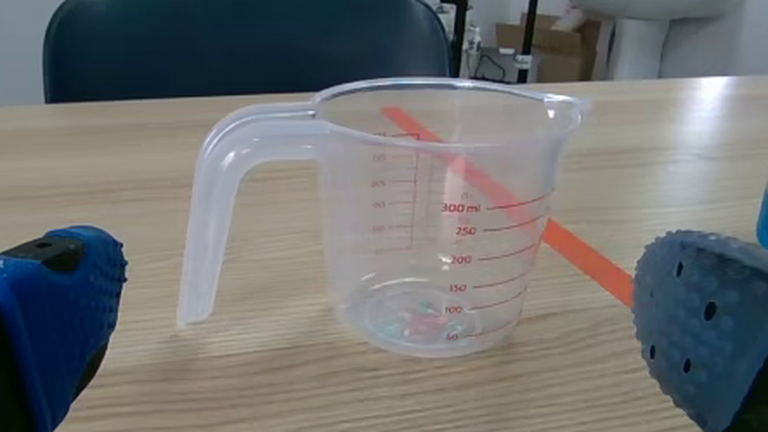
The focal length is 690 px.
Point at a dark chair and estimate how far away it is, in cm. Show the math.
Location: (240, 39)
Edge pixels: (44, 47), (444, 28)
Span in the image = √((444 - 44)² + (47 - 28)²) = 400 px
Actual span ≈ 43.3 cm
Distance from the camera = focal length · actual span / span in the image = 690 · 43.3 / 400 = 74.7 cm
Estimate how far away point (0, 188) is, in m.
0.41
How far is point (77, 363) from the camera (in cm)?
10.6
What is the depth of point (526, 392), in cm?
23.9
